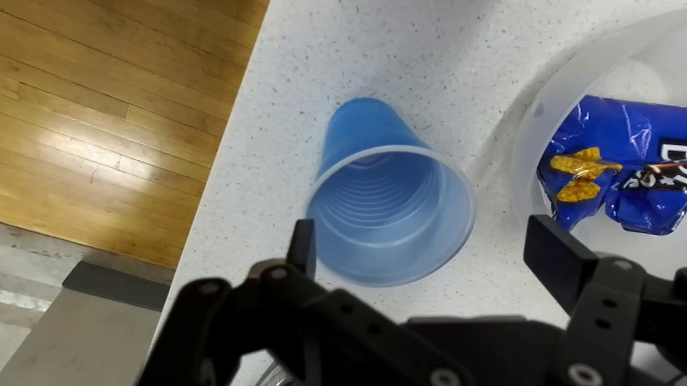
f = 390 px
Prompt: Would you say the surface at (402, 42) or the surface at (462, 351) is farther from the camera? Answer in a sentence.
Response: Out of the surface at (402, 42) and the surface at (462, 351), the one further from the camera is the surface at (402, 42).

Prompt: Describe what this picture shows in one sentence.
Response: A blue plastic cup lies on its side on a speckled white counter between black gripper fingers, next to a translucent bowl holding a blue snack bag, with a wooden floor visible below.

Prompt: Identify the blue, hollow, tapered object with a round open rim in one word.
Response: Cup

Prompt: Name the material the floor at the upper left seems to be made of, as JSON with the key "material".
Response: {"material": "wood"}

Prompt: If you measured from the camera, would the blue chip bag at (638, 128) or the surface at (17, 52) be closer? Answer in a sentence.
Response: Of the two, the blue chip bag at (638, 128) and the surface at (17, 52), the one nearest the camera is the blue chip bag at (638, 128).

